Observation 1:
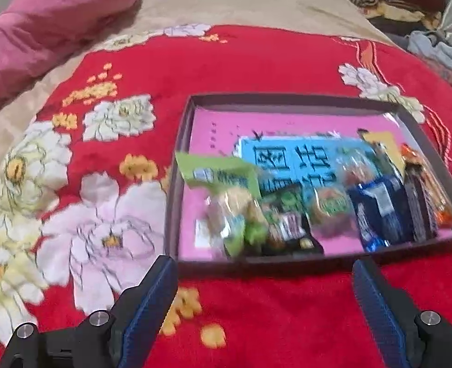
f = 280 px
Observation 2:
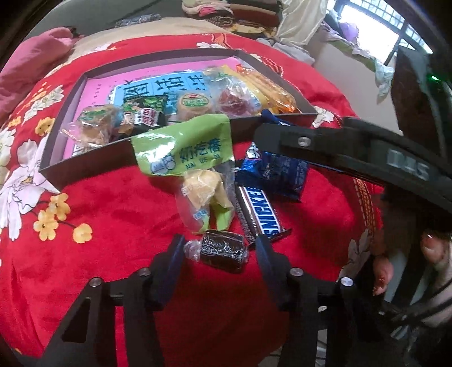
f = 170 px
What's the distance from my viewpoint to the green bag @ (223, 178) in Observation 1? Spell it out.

twenty-three centimetres

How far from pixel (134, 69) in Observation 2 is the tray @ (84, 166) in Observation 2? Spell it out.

twenty-two centimetres

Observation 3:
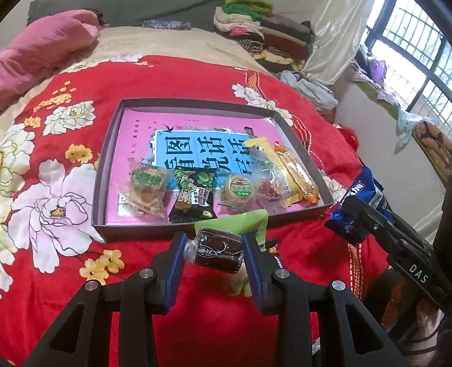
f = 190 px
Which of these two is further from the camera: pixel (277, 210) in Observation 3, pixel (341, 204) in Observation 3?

pixel (277, 210) in Observation 3

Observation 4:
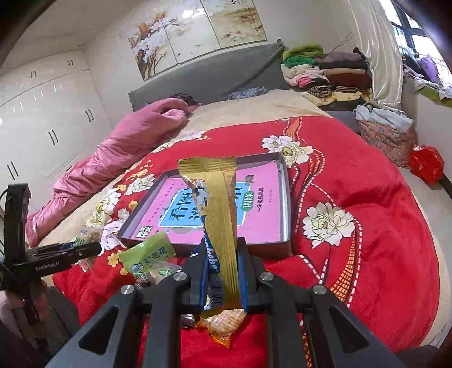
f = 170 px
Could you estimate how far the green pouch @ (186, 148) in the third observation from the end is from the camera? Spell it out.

twelve centimetres

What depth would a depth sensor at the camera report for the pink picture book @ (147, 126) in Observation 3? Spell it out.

twenty-seven centimetres

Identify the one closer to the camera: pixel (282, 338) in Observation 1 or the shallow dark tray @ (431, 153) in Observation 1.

pixel (282, 338) in Observation 1

